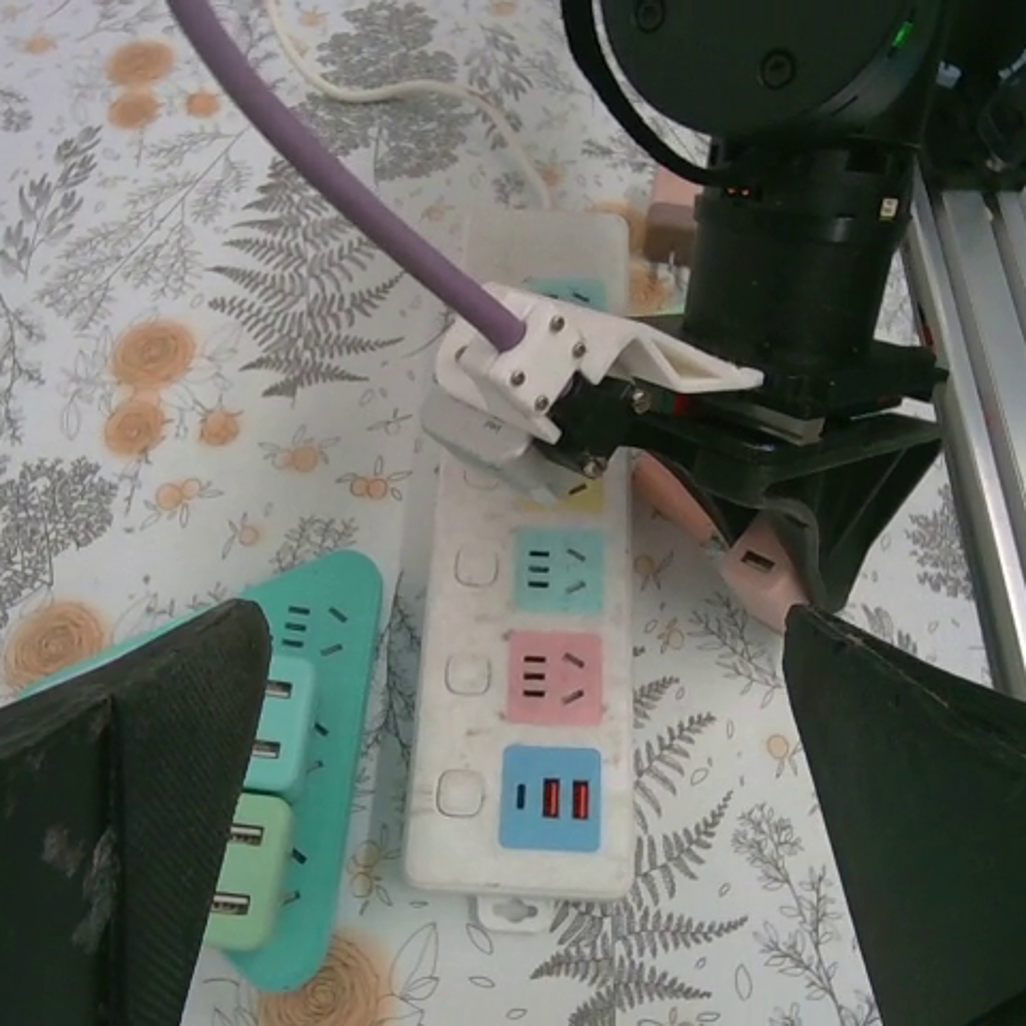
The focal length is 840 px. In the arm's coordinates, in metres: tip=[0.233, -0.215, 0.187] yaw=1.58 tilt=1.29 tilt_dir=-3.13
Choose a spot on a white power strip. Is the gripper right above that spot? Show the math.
White power strip: at (520, 781)
Where the gripper would land: (534, 753)
Gap right in the picture ~ -0.005 m
Gap up in the picture ~ -0.009 m
Picture right, in the arm's axes = (cos(yaw), sin(yaw)) = (cos(1.58), sin(1.58)) = (-0.009, 1.000)
Picture up, in the arm's axes = (-sin(yaw), cos(yaw)) = (-1.000, -0.009)
Move = gap right * picture right + gap up * picture up = -0.005 * (-0.009, 1.000) + (-0.009) * (-1.000, -0.009) = (0.009, -0.005) m
Goal = tip + move = (0.233, -0.215) + (0.009, -0.005) = (0.242, -0.220) m
Length of the move = sqrt(0.009**2 + (-0.005)**2) = 0.010 m
Lined up (within 0.02 m)? 0.010 < 0.02, so yes
